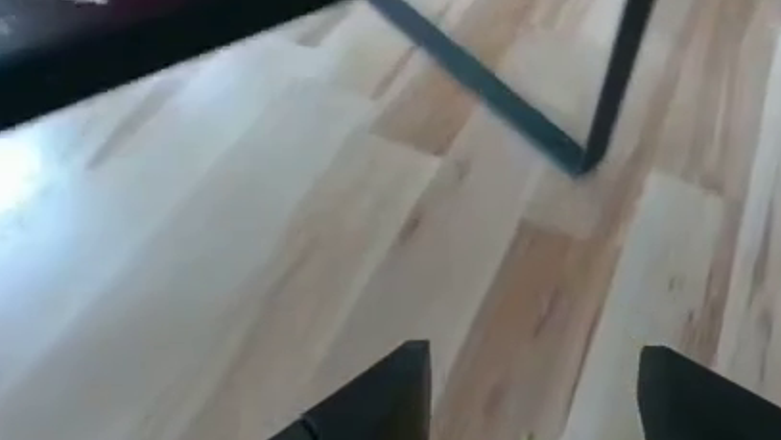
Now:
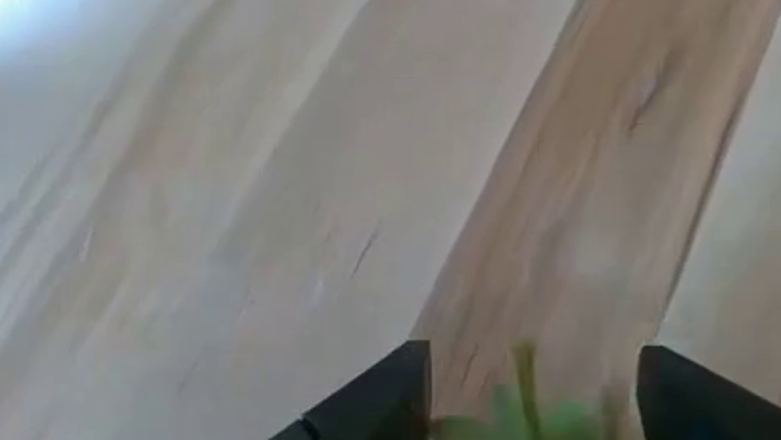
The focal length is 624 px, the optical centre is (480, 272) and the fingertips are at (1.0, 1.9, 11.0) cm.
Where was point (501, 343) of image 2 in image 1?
out of view
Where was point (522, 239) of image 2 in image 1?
[477, 393]
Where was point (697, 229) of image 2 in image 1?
[577, 390]
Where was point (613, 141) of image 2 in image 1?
[526, 339]
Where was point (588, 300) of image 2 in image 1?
[515, 430]
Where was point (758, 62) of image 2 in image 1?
[608, 290]
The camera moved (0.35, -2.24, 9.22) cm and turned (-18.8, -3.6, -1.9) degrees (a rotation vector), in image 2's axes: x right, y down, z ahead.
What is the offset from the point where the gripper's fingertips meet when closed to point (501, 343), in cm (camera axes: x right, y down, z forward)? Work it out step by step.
In image 1: out of view, so can't triangulate
Estimated depth: about 12.1 cm
Right of the camera = (x - centre x) * depth / focal length = (501 - 480) * 12.1 / 624 = 0.4 cm
Down from the camera = (y - centre y) * depth / focal length = (343 - 272) * 12.1 / 624 = 1.4 cm
Offset = (right, down, depth) - fingertips = (0.4, 1.4, 12.1) - (1.0, 1.9, 11.0) = (-0.6, -0.5, 1.1) cm
Between the fingers? maybe
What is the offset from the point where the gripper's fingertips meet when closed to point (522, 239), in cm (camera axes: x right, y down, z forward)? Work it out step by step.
In image 1: (477, 393)
Lens distortion: small
Without the rotation = (477, 393) rotated by (18.8, 3.6, 1.9) degrees = (516, 187)
Shift in y = 187 - 239 = -52 px
Pixels from centre = 187 - 272 = -85 px
Depth = (focal length * move down - pixels from centre * move ahead) / shift = (624 * (-2.24) - (-85) * 9.22) / (-52) = (-1397.76 - (-783.7)) / (-52) = -614.06 / (-52) = 11.8 cm
Right of the camera = (x - centre x) * depth / focal length = (522 - 480) * 11.8 / 624 = 0.8 cm
Down from the camera = (y - centre y) * depth / focal length = (239 - 272) * 11.8 / 624 = -0.6 cm
Offset = (right, down, depth) - fingertips = (0.8, -0.6, 11.8) - (1.0, 1.9, 11.0) = (-0.2, -2.5, 0.8) cm
Between the fingers? no
